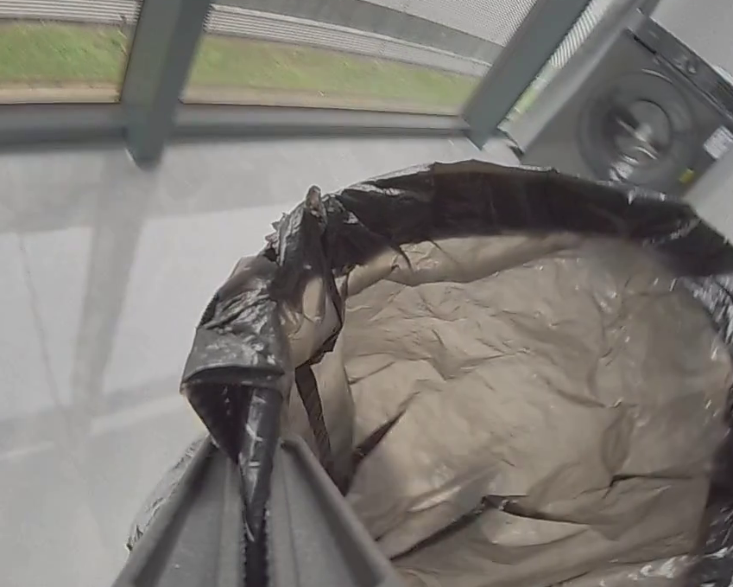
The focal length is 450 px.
Query: If you measured straight from the point at column 123, row 280 to the point at column 550, row 50 with a ruler, what would you get, in centimetres? Roughly is fine.
Result: 168 centimetres
Query: What's the camera's distance to the point at column 441, row 141, in centimetres? Roughly is fine.
Result: 171 centimetres
Query: For this image, determine the depth of the point at column 123, row 280. Give it in centimetres. Roughly is fine.
Result: 68 centimetres
Query: What is the depth value of the point at column 581, row 157, in centimetres? Roughly is fine.
Result: 173 centimetres
